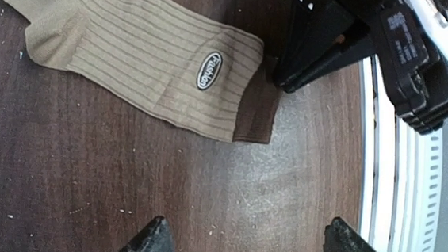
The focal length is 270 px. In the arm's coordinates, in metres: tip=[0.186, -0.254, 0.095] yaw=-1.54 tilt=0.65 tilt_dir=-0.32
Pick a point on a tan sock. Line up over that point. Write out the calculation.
Tan sock: pixel (181, 66)
Spot straight below the gripper: (215, 191)
Offset right in the image ~ -0.026 m
Offset up in the image ~ 0.088 m
Image right, in the arm's axes = (cos(yaw), sin(yaw)) = (cos(-1.54), sin(-1.54)) = (0.031, -1.000)
Image up, in the arm's axes = (-sin(yaw), cos(yaw)) = (1.000, 0.031)
Move = offset right * image right + offset up * image up = -0.026 * (0.031, -1.000) + 0.088 * (1.000, 0.031) = (0.087, 0.029) m
New position = tip + move = (0.186, -0.254) + (0.087, 0.029) = (0.273, -0.225) m
Length of the move = sqrt(0.087**2 + 0.029**2) = 0.092 m
Lined up to begin with (within 0.02 m)? 0.092 >= 0.02, so no
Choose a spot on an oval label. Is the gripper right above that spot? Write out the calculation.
Oval label: pixel (211, 66)
Spot straight below the gripper: (215, 191)
Offset right in the image ~ -0.004 m
Offset up in the image ~ 0.090 m
Image right, in the arm's axes = (cos(yaw), sin(yaw)) = (cos(-1.54), sin(-1.54)) = (0.031, -1.000)
Image up, in the arm's axes = (-sin(yaw), cos(yaw)) = (1.000, 0.031)
Move = offset right * image right + offset up * image up = -0.004 * (0.031, -1.000) + 0.090 * (1.000, 0.031) = (0.090, 0.007) m
New position = tip + move = (0.186, -0.254) + (0.090, 0.007) = (0.276, -0.247) m
Length of the move = sqrt(0.090**2 + 0.007**2) = 0.090 m
Lined up (within 0.02 m)? 0.090 >= 0.02, so no
